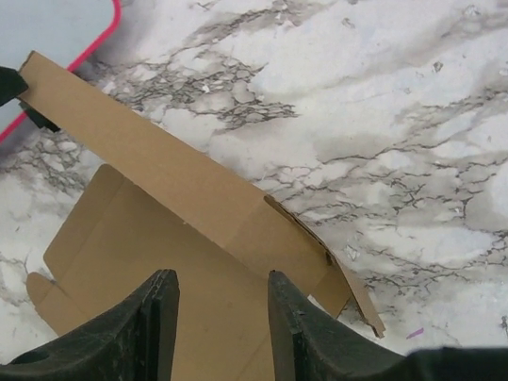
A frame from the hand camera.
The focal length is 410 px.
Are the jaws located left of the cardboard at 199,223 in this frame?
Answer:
nope
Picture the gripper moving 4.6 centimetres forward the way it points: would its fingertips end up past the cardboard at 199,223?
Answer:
yep
